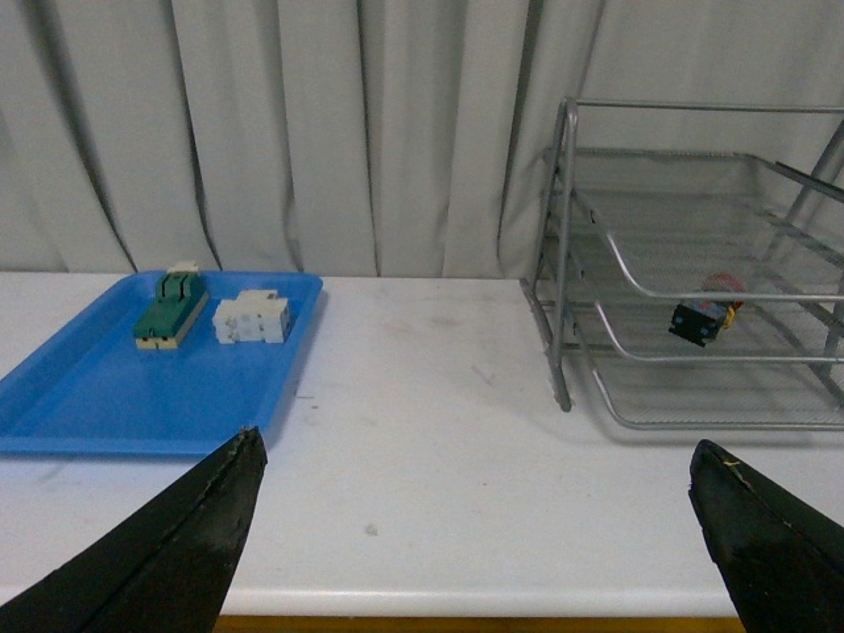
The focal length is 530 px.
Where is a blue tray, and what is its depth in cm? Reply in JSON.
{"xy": [147, 376], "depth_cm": 54.7}
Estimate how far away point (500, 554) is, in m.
0.379
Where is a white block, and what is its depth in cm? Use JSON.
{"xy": [252, 318], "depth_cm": 59.2}
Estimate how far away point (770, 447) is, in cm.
48.3
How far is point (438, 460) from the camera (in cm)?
45.8
